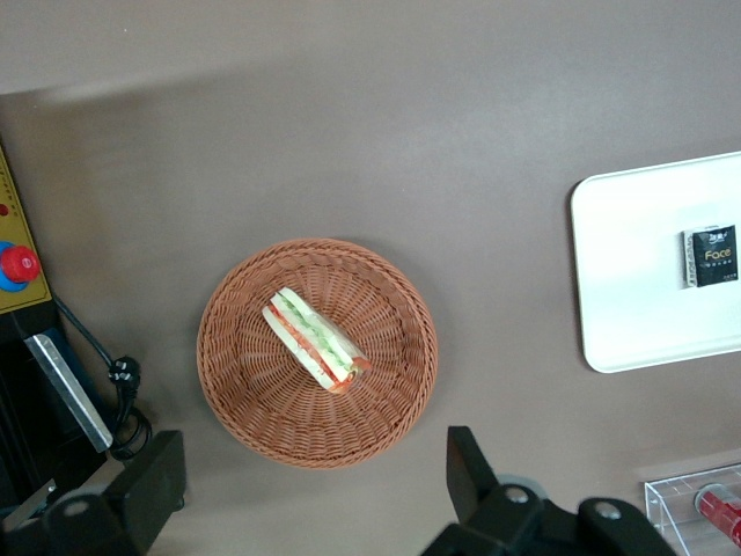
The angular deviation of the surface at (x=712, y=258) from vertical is 86°.
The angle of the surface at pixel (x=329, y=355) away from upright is 51°.
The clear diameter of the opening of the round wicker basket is 27.2 centimeters.
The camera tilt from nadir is 8°.
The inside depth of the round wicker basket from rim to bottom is 4.4 centimeters.
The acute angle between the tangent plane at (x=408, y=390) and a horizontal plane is 58°.
